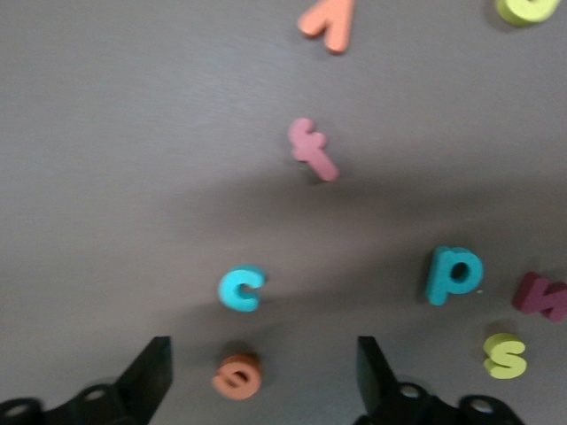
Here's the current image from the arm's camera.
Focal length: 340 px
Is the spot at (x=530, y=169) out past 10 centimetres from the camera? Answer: Yes.
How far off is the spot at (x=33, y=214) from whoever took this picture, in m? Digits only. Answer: 0.185
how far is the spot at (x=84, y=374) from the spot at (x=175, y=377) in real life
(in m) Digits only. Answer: 0.056
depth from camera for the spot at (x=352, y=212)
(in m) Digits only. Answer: 0.180
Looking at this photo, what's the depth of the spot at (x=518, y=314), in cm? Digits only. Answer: 19.0
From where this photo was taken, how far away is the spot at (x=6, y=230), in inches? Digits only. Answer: 7.4
